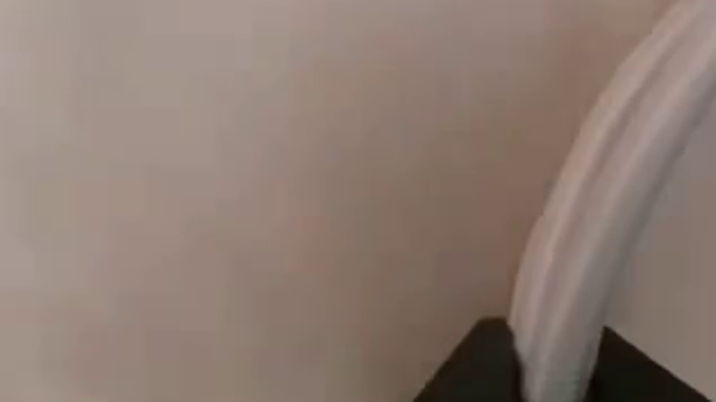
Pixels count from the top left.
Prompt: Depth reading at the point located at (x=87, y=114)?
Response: Roughly 0.109 m.

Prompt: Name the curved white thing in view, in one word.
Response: Cable

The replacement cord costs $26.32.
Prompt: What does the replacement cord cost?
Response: $26.32

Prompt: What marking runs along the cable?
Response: A lengthwise groove

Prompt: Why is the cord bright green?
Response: The cord isn't green; it is white.

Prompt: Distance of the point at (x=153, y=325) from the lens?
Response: Roughly 0.113 m.

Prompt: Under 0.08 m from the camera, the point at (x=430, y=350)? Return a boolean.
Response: False

